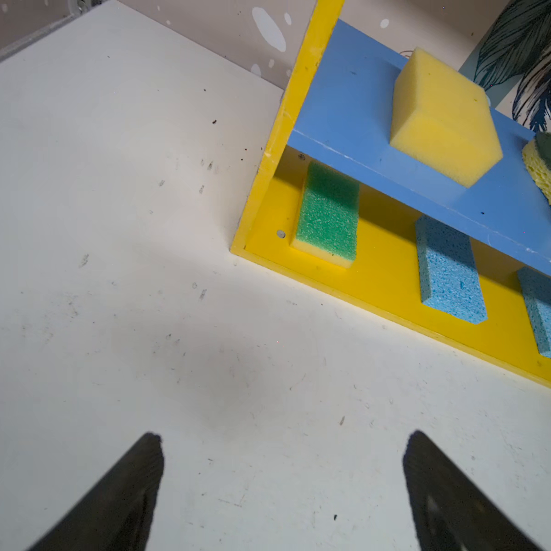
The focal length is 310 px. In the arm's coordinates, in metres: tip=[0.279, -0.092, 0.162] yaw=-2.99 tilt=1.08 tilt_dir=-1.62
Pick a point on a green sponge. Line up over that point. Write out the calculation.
Green sponge: at (324, 238)
Spot straight below the gripper: (200, 468)
Gap right in the picture ≈ 0.094 m
Gap up in the picture ≈ 0.185 m
Picture right, in the arm's axes = (cos(yaw), sin(yaw)) = (cos(-2.99), sin(-2.99)) = (-0.989, -0.151)
Picture up, in the arm's axes = (-sin(yaw), cos(yaw)) = (0.151, -0.989)
Move = gap right × picture right + gap up × picture up = 0.094 × (-0.989, -0.151) + 0.185 × (0.151, -0.989) = (-0.065, -0.197) m
Target = tip + move = (0.279, -0.092) + (-0.065, -0.197) = (0.214, -0.289) m
Length of the move = √((-0.065)² + (-0.197)²) = 0.207 m
Lined up already (within 0.02 m)? 0.207 ≥ 0.02, so no
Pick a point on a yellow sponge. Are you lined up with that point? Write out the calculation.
Yellow sponge: at (443, 131)
Spot straight below the gripper: (200, 468)
Gap right in the picture ≈ 0.109 m
Gap up in the picture ≈ 0.170 m
Picture right, in the arm's axes = (cos(yaw), sin(yaw)) = (cos(-2.99), sin(-2.99)) = (-0.989, -0.151)
Picture up, in the arm's axes = (-sin(yaw), cos(yaw)) = (0.151, -0.989)
Move = gap right × picture right + gap up × picture up = 0.109 × (-0.989, -0.151) + 0.170 × (0.151, -0.989) = (-0.082, -0.185) m
Target = tip + move = (0.279, -0.092) + (-0.082, -0.185) = (0.197, -0.277) m
Length of the move = √((-0.082)² + (-0.185)²) = 0.202 m
Lined up (within 0.02 m)? 0.202 ≥ 0.02, so no
